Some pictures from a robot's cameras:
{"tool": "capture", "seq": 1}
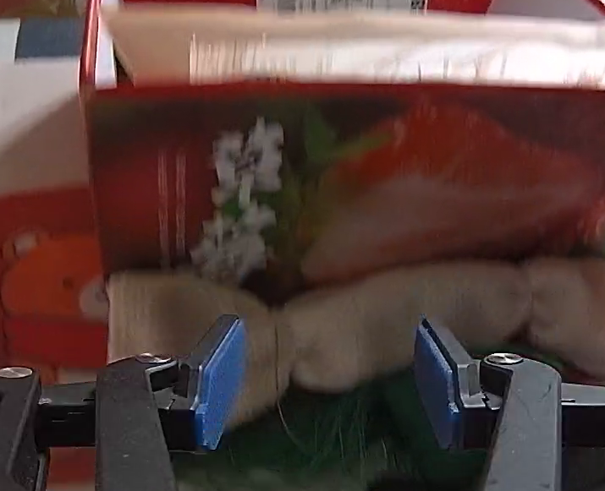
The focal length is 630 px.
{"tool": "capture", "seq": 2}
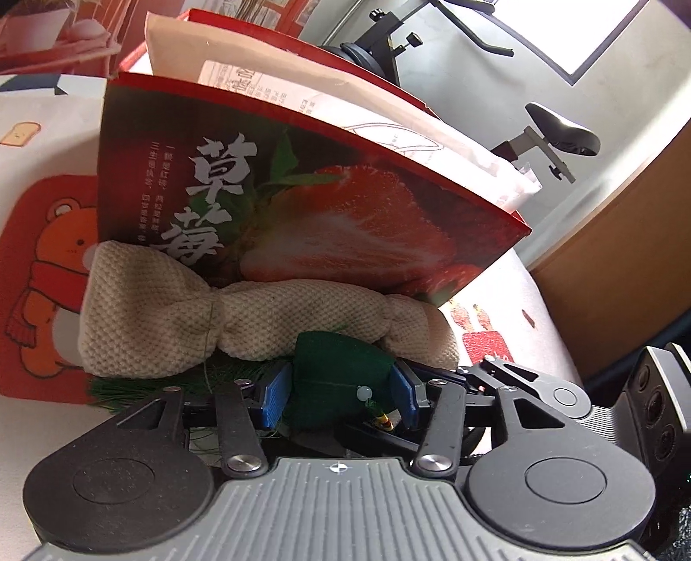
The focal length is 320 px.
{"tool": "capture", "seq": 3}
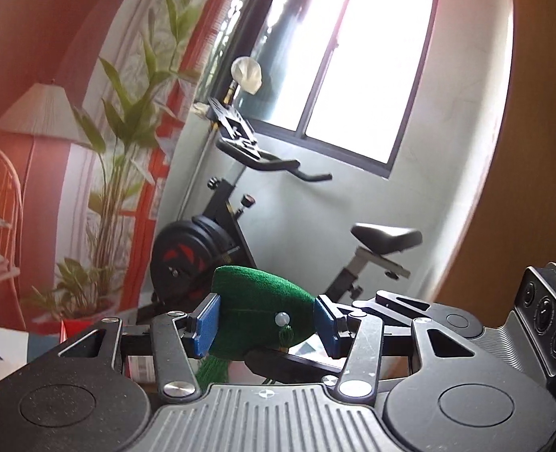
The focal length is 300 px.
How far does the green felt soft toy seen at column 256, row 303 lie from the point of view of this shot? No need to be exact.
15 centimeters
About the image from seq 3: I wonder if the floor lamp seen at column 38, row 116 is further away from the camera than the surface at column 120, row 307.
no
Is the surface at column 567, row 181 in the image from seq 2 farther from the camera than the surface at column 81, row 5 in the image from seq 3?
yes
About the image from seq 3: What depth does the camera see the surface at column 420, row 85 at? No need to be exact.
112 centimeters
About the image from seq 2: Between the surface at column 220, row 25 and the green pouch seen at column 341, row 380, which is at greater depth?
the surface at column 220, row 25
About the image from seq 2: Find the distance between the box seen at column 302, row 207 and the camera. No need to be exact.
17 centimeters
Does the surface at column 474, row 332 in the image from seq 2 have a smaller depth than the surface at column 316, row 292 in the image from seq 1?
no
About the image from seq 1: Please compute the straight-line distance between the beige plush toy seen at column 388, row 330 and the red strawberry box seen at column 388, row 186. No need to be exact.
6 centimeters
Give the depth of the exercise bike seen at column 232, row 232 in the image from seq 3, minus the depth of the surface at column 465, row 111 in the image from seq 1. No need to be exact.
94 centimeters
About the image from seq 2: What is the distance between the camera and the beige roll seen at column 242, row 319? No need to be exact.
17 centimeters
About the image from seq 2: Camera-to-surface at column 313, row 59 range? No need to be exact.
28 centimeters
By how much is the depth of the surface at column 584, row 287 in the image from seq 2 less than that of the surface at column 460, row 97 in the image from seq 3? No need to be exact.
53 centimeters
